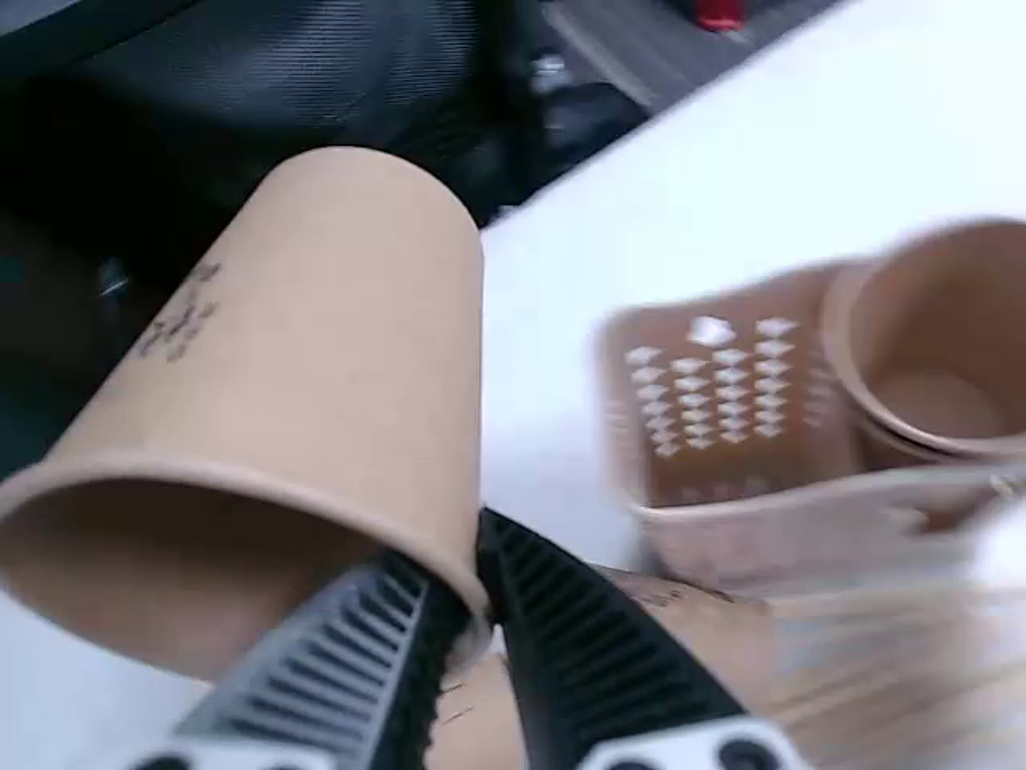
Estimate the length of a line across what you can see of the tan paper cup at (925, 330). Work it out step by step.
Actual size ~ 6.3 cm
Edges: (925, 238), (925, 448)
Apparent size = 448 - 238 = 210 px
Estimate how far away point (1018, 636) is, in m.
0.295
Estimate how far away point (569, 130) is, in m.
0.774
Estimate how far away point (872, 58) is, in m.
0.436
